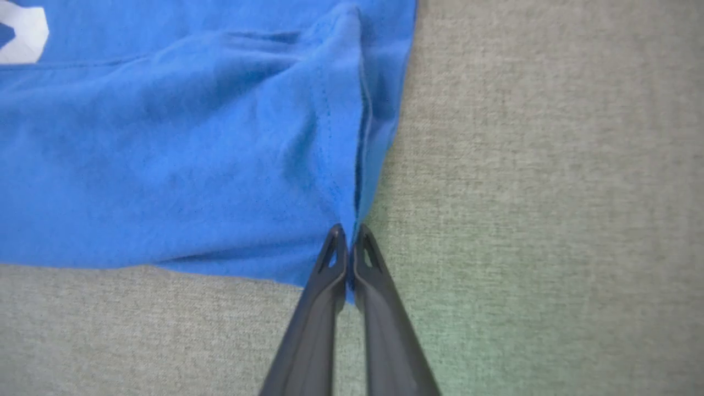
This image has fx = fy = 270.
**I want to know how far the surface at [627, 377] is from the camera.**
The camera is 9.5 centimetres from the surface at [627, 377].

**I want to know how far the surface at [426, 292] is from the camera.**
The camera is 10.1 centimetres from the surface at [426, 292].

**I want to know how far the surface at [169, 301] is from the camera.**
The camera is 10.9 centimetres from the surface at [169, 301].

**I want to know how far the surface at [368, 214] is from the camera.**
The camera is 10.4 centimetres from the surface at [368, 214].

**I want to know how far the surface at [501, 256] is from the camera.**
The camera is 10.0 centimetres from the surface at [501, 256].

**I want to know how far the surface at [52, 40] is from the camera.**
The camera is 12.0 centimetres from the surface at [52, 40].

